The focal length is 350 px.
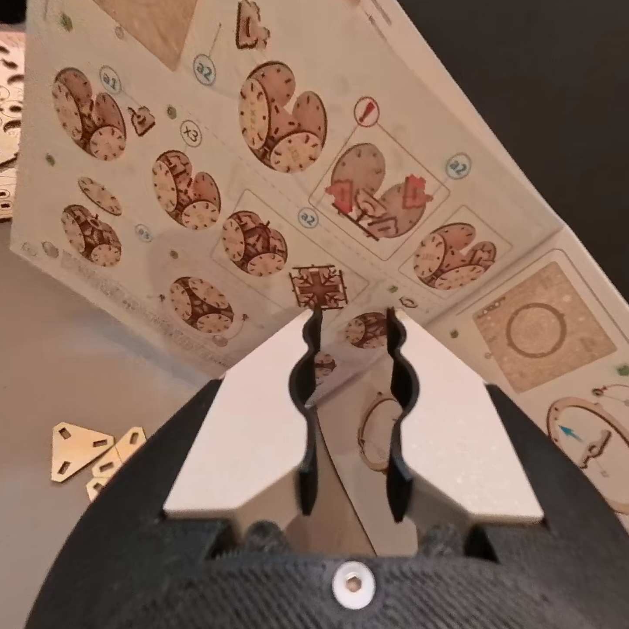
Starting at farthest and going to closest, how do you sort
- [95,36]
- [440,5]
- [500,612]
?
[440,5] → [95,36] → [500,612]

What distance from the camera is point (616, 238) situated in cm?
12.1

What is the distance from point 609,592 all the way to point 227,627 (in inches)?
2.17

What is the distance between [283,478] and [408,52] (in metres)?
0.172

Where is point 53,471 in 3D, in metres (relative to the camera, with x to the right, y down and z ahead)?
(-0.127, 0.080, 0.187)

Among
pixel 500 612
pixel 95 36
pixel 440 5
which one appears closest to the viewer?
pixel 500 612

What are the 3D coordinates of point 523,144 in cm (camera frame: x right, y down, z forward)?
(9.0, -7.2, 14.6)

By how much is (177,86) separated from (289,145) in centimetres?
3.8

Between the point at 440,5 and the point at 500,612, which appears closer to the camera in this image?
the point at 500,612

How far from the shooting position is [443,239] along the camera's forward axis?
0.416ft

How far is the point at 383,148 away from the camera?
116 mm

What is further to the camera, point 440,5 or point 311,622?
point 440,5

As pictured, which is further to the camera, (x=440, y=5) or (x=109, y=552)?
(x=440, y=5)

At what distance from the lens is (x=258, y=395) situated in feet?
0.293

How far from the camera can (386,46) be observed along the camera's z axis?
4.09 inches

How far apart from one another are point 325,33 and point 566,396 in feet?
0.457

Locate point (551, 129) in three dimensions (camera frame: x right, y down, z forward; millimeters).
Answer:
(97, -74, 138)

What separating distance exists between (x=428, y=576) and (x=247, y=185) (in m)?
0.128

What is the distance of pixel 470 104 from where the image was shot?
153 millimetres

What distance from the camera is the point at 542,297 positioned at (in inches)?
4.72

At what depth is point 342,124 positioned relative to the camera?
0.115 meters

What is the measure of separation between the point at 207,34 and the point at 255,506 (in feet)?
0.416

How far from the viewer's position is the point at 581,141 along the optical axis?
130 millimetres
